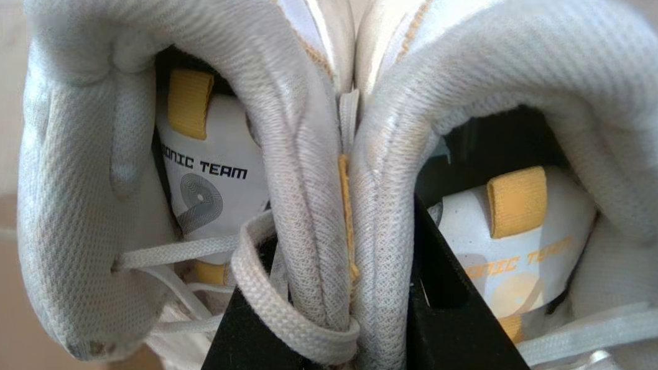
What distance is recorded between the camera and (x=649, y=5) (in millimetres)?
450

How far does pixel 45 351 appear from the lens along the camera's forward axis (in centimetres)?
45.9

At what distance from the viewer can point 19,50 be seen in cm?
55.3

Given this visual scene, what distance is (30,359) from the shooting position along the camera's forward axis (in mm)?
478

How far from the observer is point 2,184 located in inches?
21.60
